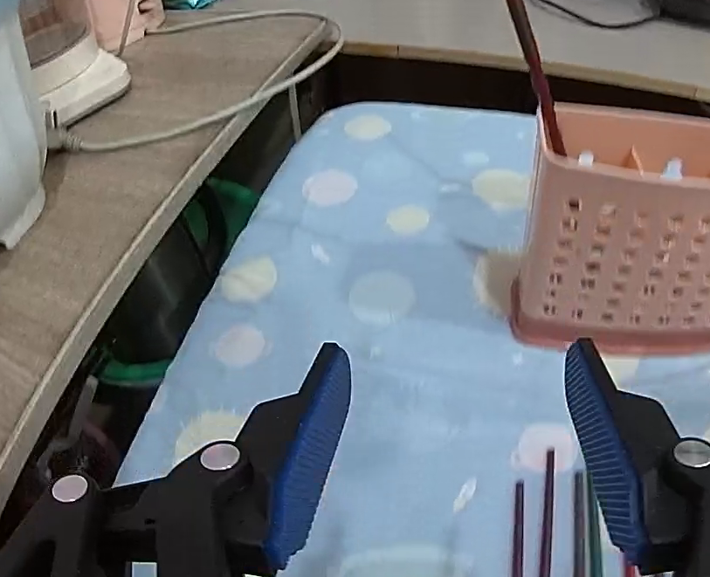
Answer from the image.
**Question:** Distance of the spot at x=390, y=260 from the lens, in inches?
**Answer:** Roughly 16.2in.

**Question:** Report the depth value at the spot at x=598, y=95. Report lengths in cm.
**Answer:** I'd estimate 57.3cm.

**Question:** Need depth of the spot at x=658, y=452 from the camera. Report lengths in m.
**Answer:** Close to 0.075m.

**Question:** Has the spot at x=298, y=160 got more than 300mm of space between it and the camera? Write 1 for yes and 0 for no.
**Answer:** 1

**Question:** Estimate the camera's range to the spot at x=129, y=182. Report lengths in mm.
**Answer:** Its depth is about 400mm.

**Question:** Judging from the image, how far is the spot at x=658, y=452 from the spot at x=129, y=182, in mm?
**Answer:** approx 413mm

